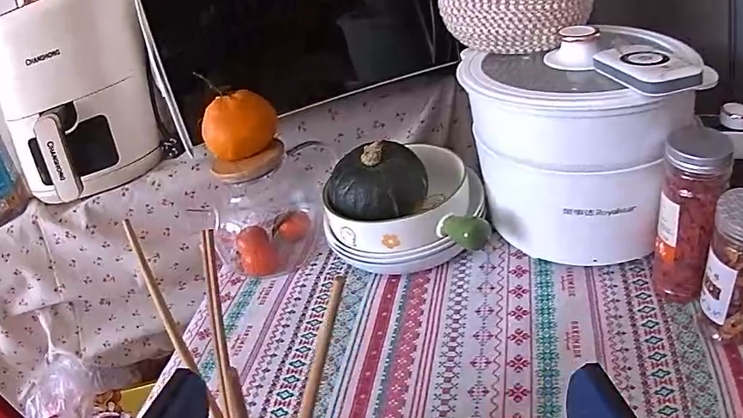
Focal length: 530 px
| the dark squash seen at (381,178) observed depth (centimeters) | 51 |
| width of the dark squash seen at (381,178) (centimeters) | 10 |
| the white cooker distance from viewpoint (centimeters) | 40 |
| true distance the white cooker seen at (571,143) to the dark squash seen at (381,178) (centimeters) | 19 |
